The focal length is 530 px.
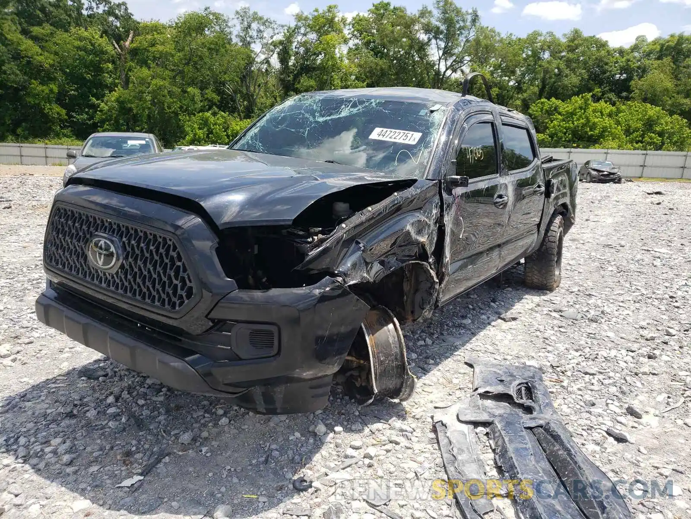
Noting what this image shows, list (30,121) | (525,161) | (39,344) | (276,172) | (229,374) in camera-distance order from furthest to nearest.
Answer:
(30,121) → (525,161) → (39,344) → (276,172) → (229,374)

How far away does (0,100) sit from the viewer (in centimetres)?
3928

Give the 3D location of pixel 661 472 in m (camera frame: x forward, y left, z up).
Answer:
(2.83, -1.69, -1.14)

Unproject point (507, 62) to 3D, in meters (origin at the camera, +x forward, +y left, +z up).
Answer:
(48.41, -14.79, 17.99)

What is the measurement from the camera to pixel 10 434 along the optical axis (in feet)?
9.21

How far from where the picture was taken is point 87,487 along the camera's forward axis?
2463mm

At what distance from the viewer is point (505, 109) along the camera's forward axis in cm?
495

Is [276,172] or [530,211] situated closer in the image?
[276,172]

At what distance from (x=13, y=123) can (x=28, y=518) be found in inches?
1813

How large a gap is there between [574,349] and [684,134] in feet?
142

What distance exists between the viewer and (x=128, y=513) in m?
2.31

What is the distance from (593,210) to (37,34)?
44254mm

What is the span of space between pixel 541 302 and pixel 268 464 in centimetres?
395

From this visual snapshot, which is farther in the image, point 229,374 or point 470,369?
point 470,369

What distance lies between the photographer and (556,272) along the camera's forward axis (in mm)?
6066

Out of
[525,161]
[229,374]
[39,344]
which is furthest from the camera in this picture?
[525,161]

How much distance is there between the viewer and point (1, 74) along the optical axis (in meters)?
38.2

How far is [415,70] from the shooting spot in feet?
153

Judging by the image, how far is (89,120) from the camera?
41.4m

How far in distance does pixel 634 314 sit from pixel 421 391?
3.03 metres

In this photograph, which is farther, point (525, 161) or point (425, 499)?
point (525, 161)

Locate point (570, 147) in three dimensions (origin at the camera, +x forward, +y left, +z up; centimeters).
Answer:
(3722, -1584, 788)

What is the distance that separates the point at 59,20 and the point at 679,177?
50.6 meters
